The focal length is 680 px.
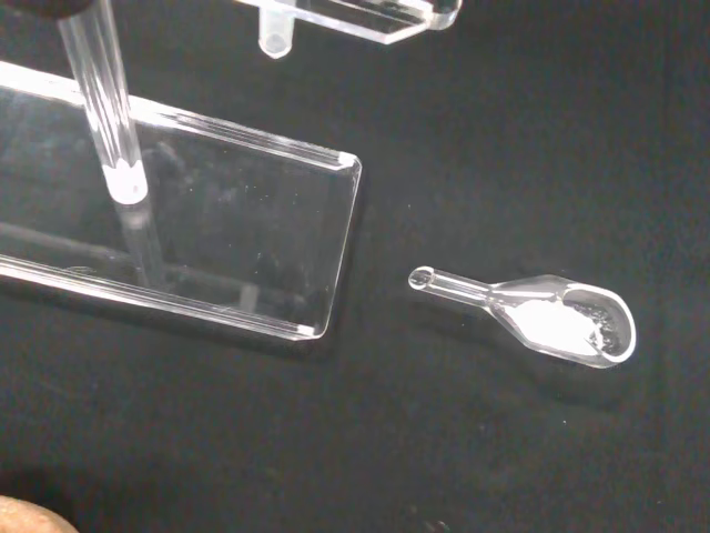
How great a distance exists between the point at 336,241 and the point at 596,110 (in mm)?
172

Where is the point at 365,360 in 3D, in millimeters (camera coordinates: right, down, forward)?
(3, 41, 299)

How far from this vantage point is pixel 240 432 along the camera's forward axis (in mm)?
277

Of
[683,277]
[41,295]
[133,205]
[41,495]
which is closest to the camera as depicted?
[41,495]

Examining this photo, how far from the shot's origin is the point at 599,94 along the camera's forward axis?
384 millimetres

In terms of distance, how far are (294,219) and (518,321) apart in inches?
4.49

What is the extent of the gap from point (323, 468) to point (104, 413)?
0.294 feet

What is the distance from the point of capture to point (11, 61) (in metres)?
0.322

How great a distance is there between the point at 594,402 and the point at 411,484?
95 mm

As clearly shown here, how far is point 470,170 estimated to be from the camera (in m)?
0.349

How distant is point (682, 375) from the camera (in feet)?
1.070

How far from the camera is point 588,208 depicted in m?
0.353

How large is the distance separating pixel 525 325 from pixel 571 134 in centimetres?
12.1

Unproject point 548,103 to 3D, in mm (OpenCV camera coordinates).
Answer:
(105, -90, 375)

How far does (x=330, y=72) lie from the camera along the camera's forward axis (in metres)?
0.355

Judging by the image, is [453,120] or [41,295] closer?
[41,295]

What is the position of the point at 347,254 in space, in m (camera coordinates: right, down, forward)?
(-0.005, -0.006, 0.317)

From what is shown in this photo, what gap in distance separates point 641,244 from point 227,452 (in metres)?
0.229

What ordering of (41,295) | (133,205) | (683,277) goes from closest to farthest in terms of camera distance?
(41,295), (133,205), (683,277)

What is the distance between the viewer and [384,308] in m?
0.310

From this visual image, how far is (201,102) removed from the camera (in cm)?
33.3

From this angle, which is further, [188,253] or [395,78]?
[395,78]

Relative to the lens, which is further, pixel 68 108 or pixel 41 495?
pixel 68 108
